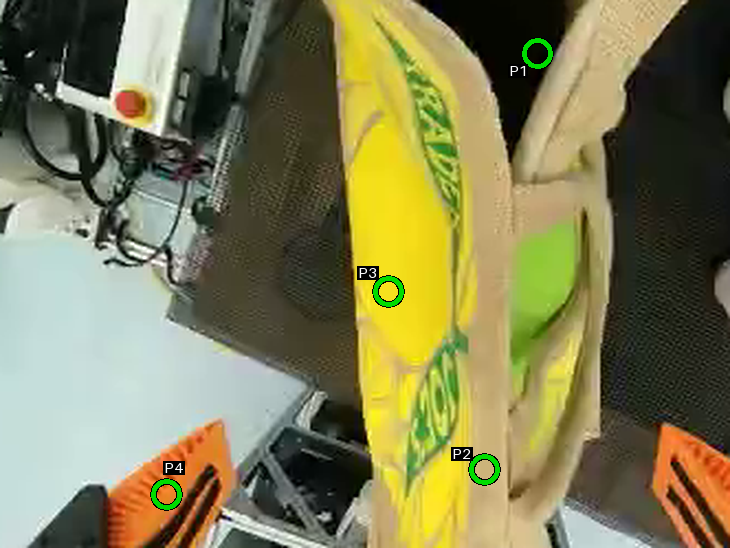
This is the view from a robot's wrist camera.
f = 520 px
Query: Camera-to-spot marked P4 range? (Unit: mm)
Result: 143
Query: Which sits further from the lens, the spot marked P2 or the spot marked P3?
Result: spot marked P3
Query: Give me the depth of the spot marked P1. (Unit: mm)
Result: 437
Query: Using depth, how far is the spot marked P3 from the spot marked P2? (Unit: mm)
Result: 197
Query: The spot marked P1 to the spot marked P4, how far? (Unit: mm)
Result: 427
